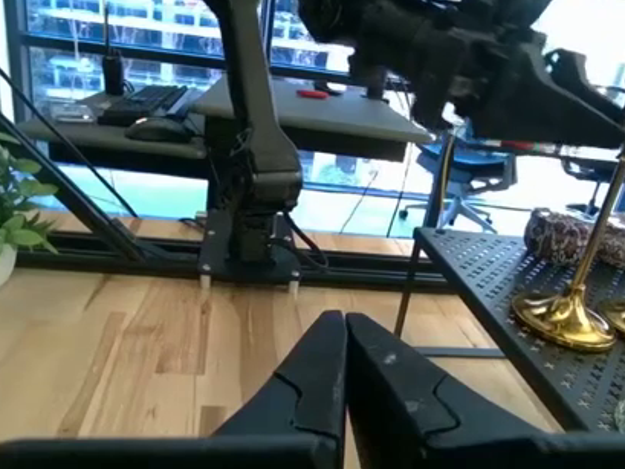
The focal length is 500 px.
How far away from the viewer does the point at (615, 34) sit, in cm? 342.0
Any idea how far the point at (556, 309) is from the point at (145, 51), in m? 3.319
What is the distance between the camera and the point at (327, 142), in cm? 96.3
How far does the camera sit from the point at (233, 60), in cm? 56.9
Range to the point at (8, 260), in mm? 523
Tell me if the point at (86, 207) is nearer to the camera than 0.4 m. no
